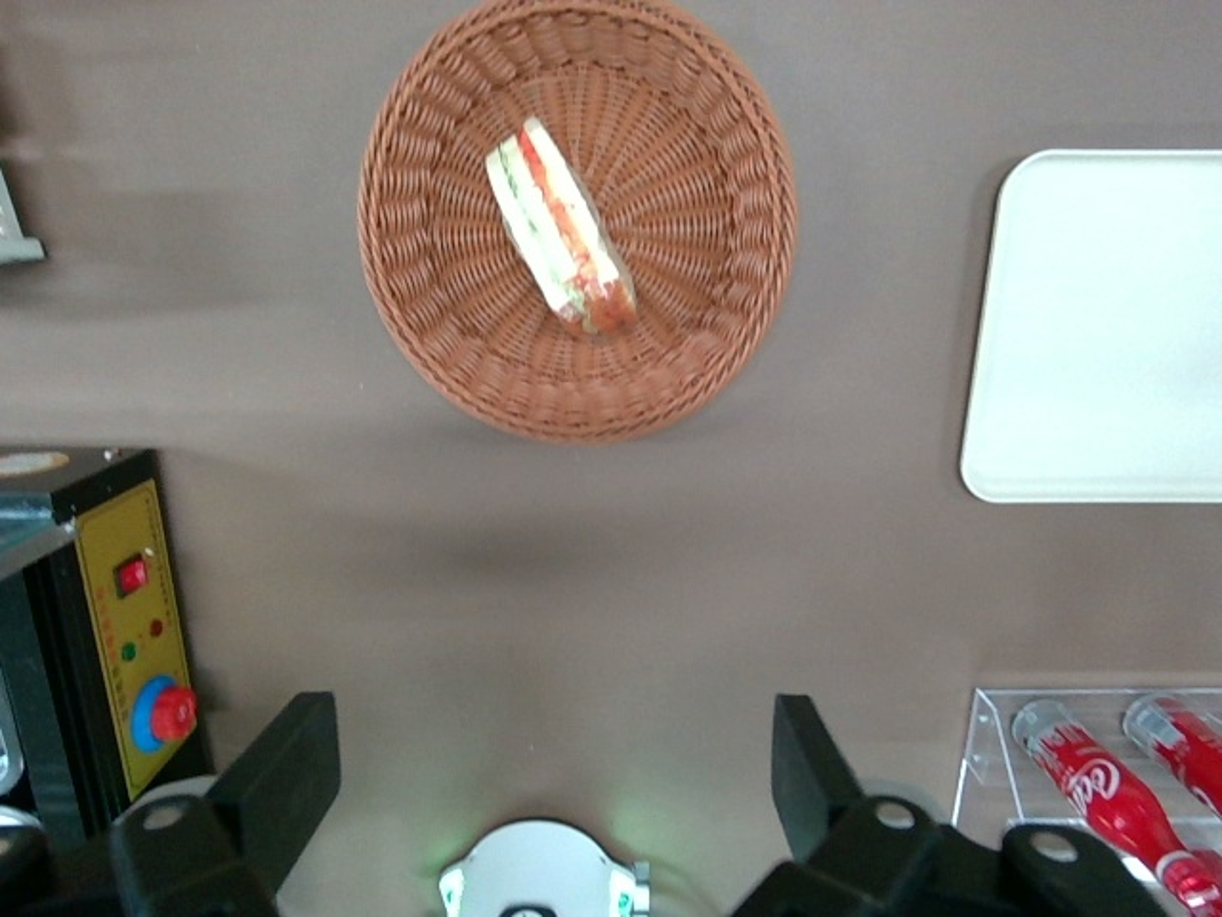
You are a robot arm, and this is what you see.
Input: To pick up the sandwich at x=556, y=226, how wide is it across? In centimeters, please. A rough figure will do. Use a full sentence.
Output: From the image, the width of the sandwich at x=556, y=226 is estimated at 5 centimeters.
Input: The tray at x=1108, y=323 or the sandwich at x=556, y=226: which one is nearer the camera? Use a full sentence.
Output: In the comparison between the tray at x=1108, y=323 and the sandwich at x=556, y=226, the closer to the camera is the sandwich.
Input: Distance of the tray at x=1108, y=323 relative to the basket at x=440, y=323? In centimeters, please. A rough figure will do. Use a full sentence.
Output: The straight-line distance between the basket at x=440, y=323 and the tray at x=1108, y=323 is 51 centimeters.
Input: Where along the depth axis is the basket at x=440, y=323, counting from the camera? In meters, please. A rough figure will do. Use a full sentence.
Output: The basket at x=440, y=323 lies at roughly 0.54 meters from the camera.
